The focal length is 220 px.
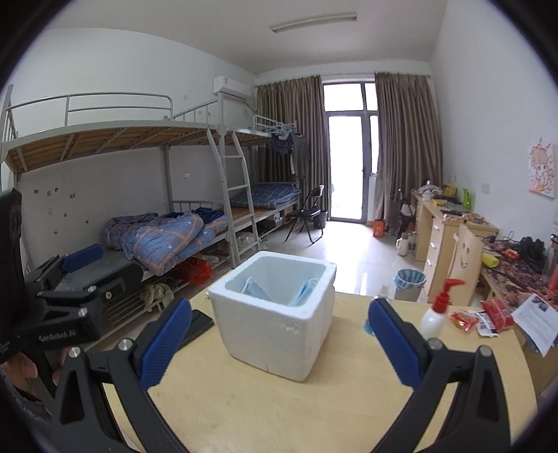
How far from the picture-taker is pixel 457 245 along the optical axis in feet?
3.039

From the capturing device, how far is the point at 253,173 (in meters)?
3.969

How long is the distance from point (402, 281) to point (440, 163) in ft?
8.095

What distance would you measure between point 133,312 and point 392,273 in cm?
247.8

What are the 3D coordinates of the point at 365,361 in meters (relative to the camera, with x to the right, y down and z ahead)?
(0.165, 0.238, 0.337)

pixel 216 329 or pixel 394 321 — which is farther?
pixel 216 329

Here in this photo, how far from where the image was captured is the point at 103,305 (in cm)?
9.8

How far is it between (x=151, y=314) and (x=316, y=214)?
2.355m

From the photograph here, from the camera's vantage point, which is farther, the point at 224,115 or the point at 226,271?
the point at 224,115

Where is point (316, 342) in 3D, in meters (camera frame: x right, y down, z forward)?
(0.061, 0.172, 0.316)

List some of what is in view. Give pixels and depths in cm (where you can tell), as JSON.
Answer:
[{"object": "paper sheet", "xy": [537, 321]}, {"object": "bin", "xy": [410, 284], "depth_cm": 132.9}, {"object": "red-topped pump bottle", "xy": [438, 310], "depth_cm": 24.1}]

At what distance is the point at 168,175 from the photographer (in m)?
2.317

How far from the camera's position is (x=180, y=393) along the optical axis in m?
0.272

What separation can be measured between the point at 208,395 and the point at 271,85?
14.576ft

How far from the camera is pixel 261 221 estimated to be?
3268mm

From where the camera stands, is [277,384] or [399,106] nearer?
[277,384]

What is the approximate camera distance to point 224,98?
9.657 feet

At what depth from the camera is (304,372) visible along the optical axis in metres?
0.299
